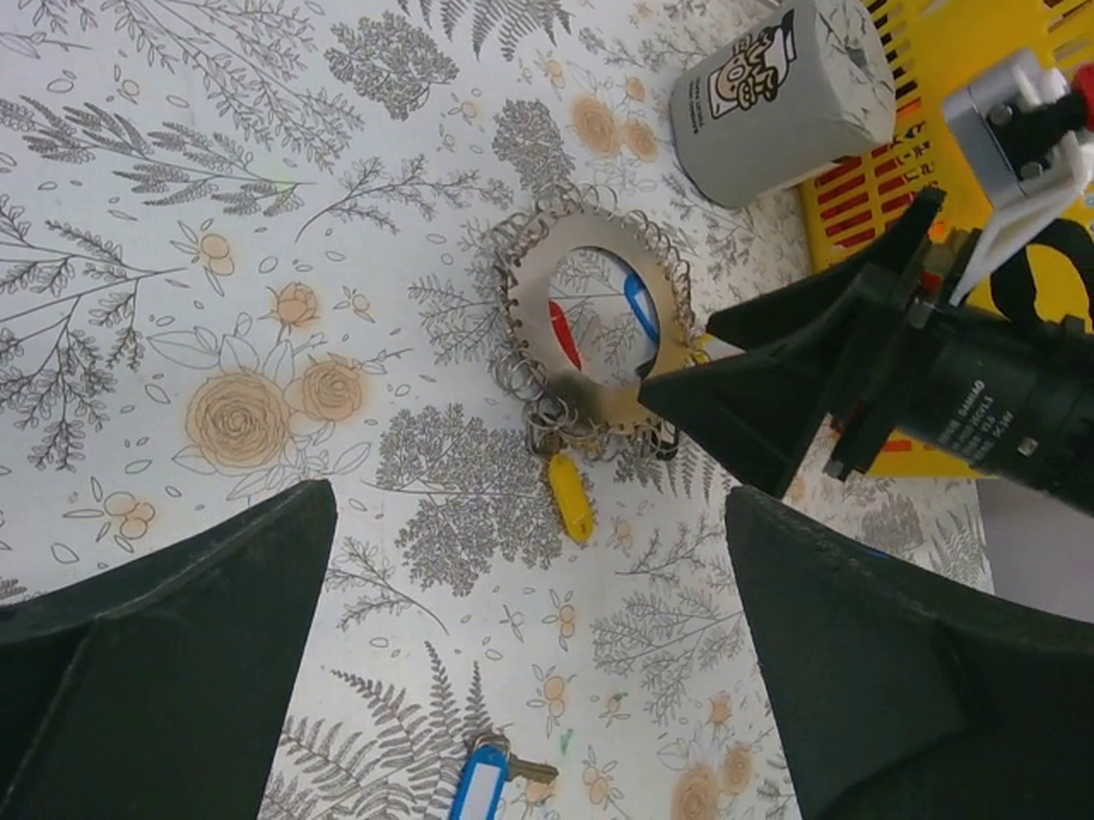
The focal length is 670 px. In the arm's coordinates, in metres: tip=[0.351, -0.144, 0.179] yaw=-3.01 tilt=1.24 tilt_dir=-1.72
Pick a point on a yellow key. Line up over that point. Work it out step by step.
Yellow key: at (564, 477)
Where the gripper would land: (286, 539)
Error right in the image ≈ 0.139 m
Error up in the image ≈ 0.040 m
Image right, in the arm's axes = (cos(yaw), sin(yaw)) = (cos(-3.01), sin(-3.01)) = (-0.991, -0.131)
Image up, in the arm's axes = (-sin(yaw), cos(yaw)) = (0.131, -0.991)
Move = error right × image right + error up × image up = 0.139 × (-0.991, -0.131) + 0.040 × (0.131, -0.991) = (-0.133, -0.058) m
New position = tip + move = (0.351, -0.144) + (-0.133, -0.058) = (0.218, -0.202) m
Length of the move = √((-0.133)² + (-0.058)²) = 0.145 m
Lined up already (within 0.02 m)? 0.145 ≥ 0.02, so no
